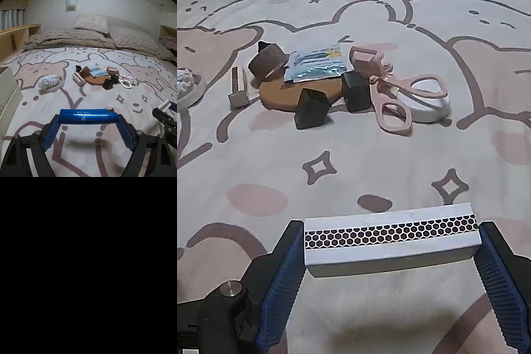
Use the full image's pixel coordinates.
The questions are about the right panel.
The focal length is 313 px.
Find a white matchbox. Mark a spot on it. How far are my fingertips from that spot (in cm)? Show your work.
Where the fingertips would meet: at (395, 233), depth ≈ 12.9 cm
White matchbox: at (391, 243), depth ≈ 10.5 cm
Ahead = object depth - fingertip depth = 10.5 - 12.9 = -2.4 cm
Right of the fingertips ≈ -0.2 cm
Down from the fingertips ≈ -0.3 cm
Distance = sqrt(ahead^2 + right^2 + down^2) = sqrt((-2.4)^2 + (-0.2)^2 + (-0.3)^2) = 2.4 cm
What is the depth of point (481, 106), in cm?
30.6
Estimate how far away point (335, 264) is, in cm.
10.0
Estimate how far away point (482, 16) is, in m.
0.507
